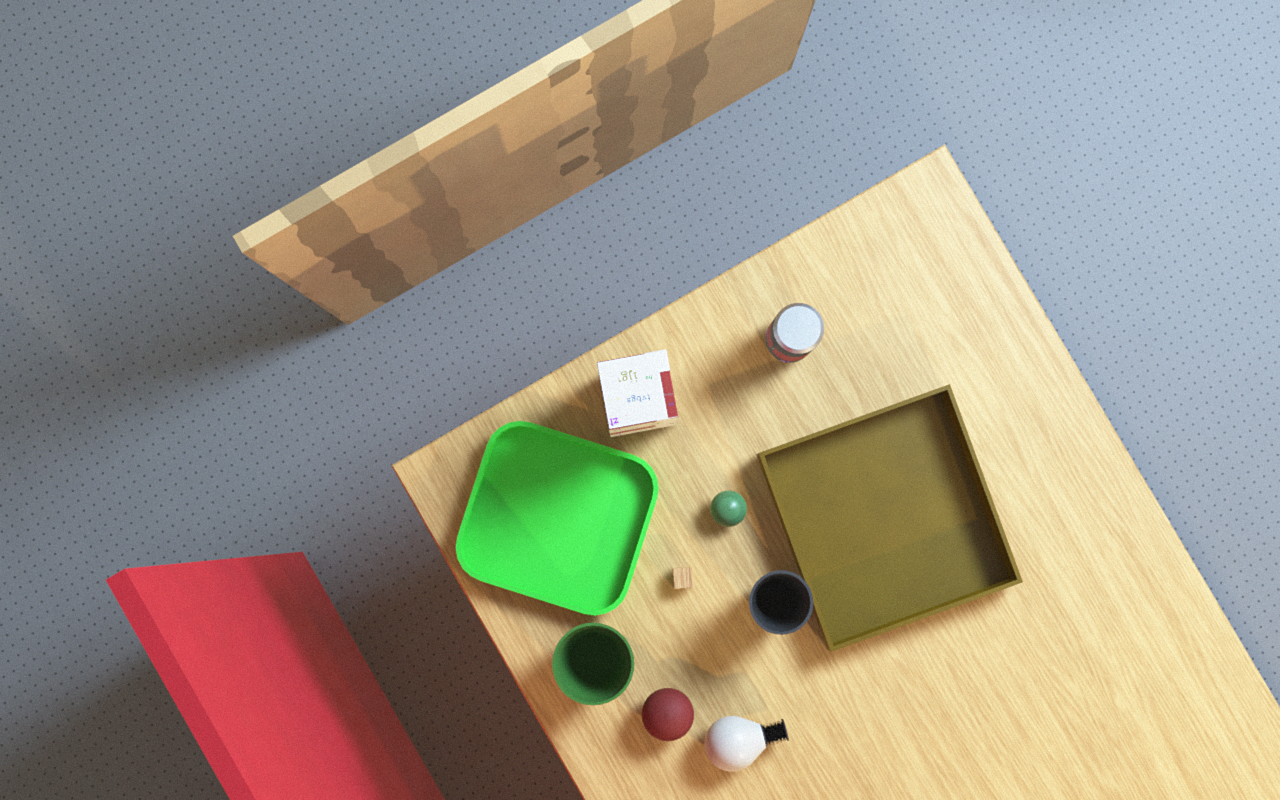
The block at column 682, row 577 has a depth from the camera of seven feet.
